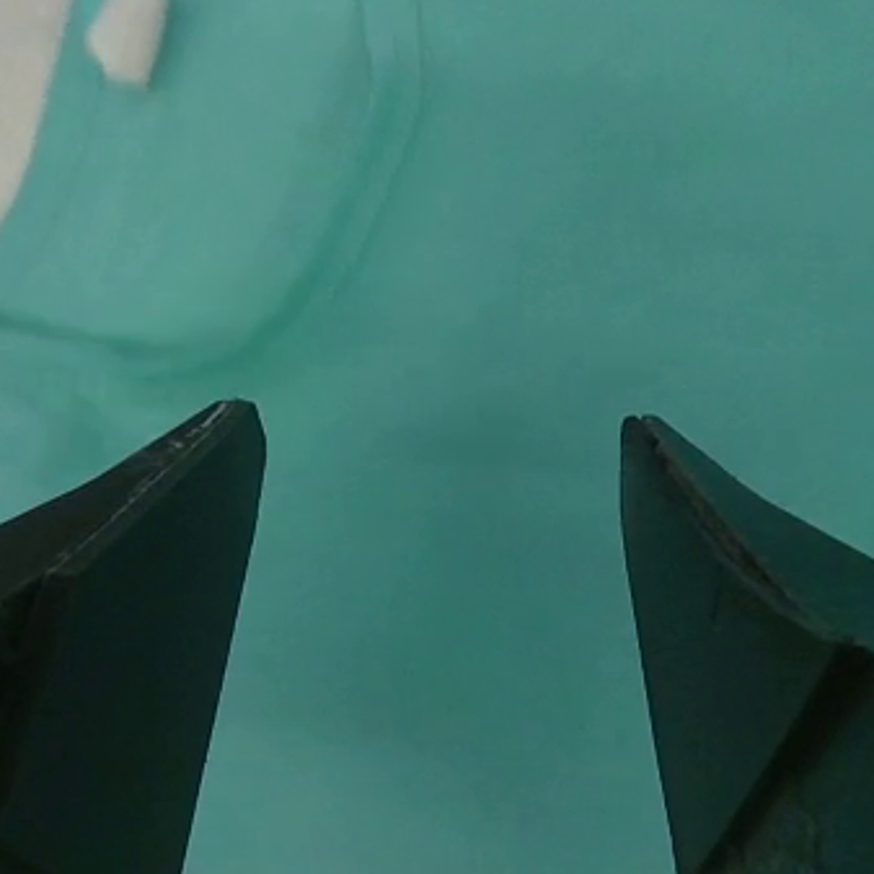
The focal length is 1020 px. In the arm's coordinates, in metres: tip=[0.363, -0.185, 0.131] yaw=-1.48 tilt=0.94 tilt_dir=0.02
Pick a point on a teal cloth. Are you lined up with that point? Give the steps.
Teal cloth: pixel (789, 71)
Where the gripper would land, going straight down: (415, 404)
Offset right in the picture: about 0.098 m
Offset up in the picture: about 0.088 m
Picture right, in the arm's axes = (cos(yaw), sin(yaw)) = (cos(-1.48), sin(-1.48)) = (0.091, -0.996)
Picture up, in the arm's axes = (-sin(yaw), cos(yaw)) = (0.996, 0.091)
Move = offset right * picture right + offset up * picture up = 0.098 * (0.091, -0.996) + 0.088 * (0.996, 0.091) = (0.097, -0.090) m
New position = tip + move = (0.363, -0.185) + (0.097, -0.090) = (0.460, -0.275) m
Distance to move = sqrt(0.097^2 + (-0.090)^2) = 0.132 m
Lined up (within 0.02 m)? 0.132 >= 0.02, so no
